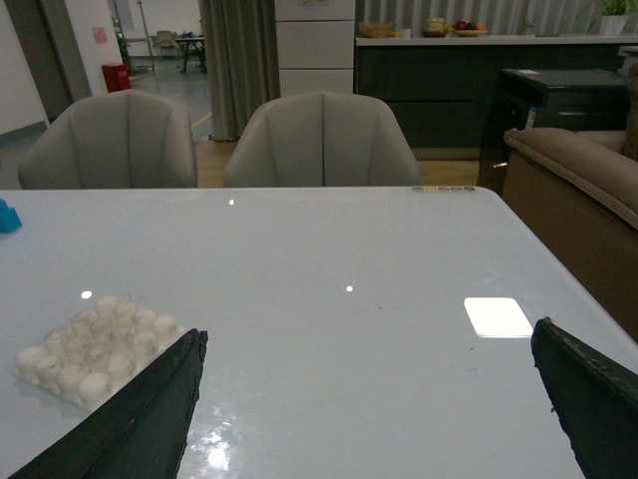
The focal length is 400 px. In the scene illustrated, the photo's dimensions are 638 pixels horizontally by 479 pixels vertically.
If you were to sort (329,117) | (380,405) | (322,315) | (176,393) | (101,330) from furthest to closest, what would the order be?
(329,117)
(322,315)
(101,330)
(380,405)
(176,393)

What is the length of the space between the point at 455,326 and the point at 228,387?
278mm

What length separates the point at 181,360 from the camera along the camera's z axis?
0.086 metres

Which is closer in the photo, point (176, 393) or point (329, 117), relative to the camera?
point (176, 393)

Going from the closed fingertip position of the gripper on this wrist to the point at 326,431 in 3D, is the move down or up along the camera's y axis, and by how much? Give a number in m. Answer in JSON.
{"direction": "down", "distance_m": 0.151}

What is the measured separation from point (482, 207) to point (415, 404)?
51.8cm

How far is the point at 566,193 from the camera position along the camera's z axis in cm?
126.9

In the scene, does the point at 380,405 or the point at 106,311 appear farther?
the point at 106,311

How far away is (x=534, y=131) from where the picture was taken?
154.1 cm

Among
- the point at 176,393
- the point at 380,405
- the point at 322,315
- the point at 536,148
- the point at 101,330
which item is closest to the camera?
the point at 176,393

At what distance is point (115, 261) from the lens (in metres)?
0.633

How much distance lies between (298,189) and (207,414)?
577mm

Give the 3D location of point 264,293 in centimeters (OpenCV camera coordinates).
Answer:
(-7.6, 6.9, 55.4)

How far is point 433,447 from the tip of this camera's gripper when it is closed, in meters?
0.314

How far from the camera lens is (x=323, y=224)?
739mm

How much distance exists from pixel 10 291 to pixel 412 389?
568 millimetres

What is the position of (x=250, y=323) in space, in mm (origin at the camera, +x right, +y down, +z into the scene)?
(-86, 99, 496)

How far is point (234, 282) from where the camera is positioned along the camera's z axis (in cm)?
57.7

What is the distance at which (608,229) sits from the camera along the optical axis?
1.083 meters

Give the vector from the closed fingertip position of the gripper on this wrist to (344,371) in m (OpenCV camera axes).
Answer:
(0.019, 0.115, 0.329)

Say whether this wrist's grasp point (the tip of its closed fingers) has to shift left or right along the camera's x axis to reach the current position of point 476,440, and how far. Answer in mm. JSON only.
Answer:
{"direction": "right", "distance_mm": 134}

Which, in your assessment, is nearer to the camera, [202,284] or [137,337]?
[137,337]

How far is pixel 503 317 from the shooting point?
19.79 inches

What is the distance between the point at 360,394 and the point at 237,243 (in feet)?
1.198

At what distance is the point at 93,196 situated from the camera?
2.866ft

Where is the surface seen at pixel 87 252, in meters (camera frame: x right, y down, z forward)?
(-0.389, 0.014, 0.659)

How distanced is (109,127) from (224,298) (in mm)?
784
